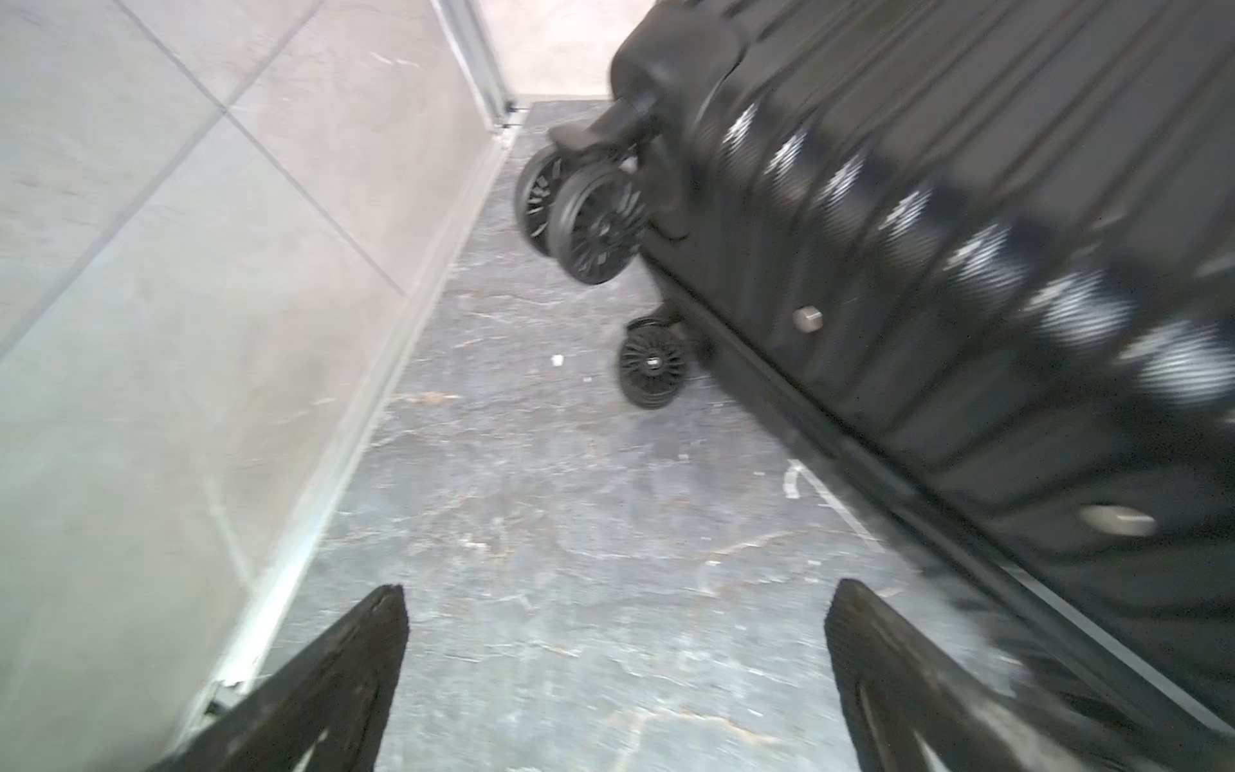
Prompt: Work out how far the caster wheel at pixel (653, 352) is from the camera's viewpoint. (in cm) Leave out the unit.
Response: 30.7

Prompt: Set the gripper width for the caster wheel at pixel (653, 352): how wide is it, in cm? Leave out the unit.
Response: 4.8

